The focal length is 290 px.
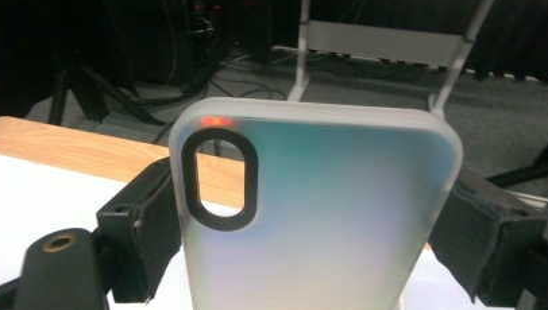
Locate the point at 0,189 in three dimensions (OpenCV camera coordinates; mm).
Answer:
(-363, 46, 381)

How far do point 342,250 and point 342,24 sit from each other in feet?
5.057

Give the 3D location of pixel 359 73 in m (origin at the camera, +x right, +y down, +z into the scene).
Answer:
(0.550, -0.524, 1.885)

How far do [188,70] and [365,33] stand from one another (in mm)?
914

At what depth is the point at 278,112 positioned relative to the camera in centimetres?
6.4

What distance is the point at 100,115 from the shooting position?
1.487m

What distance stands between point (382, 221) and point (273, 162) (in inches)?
1.34

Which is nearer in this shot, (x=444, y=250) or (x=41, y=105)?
(x=444, y=250)

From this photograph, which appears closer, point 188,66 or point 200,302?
point 200,302

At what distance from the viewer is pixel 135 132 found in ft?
4.732

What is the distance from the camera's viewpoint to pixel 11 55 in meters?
1.177

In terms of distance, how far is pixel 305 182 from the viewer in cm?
7.1

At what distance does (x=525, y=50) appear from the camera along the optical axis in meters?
1.693

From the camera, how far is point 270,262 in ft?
0.275

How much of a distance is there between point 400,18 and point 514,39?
2.225 feet

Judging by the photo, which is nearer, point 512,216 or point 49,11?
point 512,216

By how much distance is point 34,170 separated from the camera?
40.6cm
